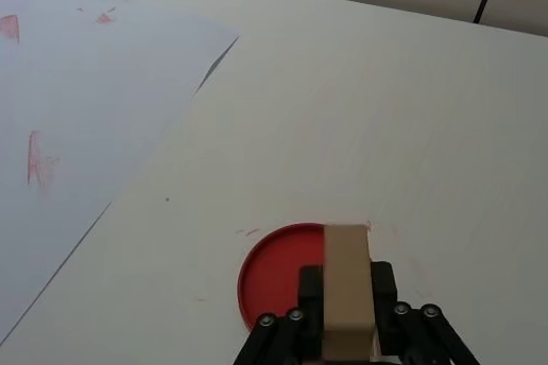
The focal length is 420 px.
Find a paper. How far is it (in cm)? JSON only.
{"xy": [70, 106], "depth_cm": 25.5}
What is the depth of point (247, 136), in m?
0.255
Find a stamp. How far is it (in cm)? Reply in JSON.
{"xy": [346, 289], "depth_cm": 15.5}
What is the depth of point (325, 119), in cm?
26.9
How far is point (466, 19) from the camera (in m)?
0.354
